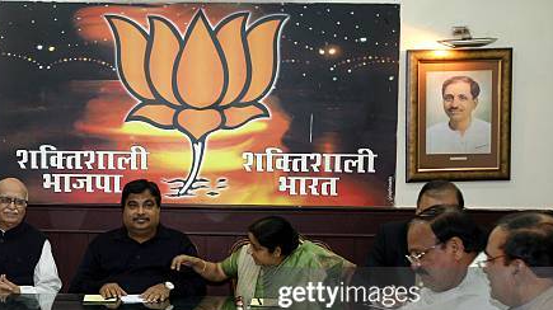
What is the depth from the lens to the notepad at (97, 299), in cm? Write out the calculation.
Edges: (82, 299), (117, 299)
Actual span parallel to the image plane ~ 18.3 cm
Span in the image = 117 - 82 = 35 px
Focal length ~ 760 px
Depth = focal length * actual span / span in the image = 760 * 18.3 / 35 = 397.4 cm
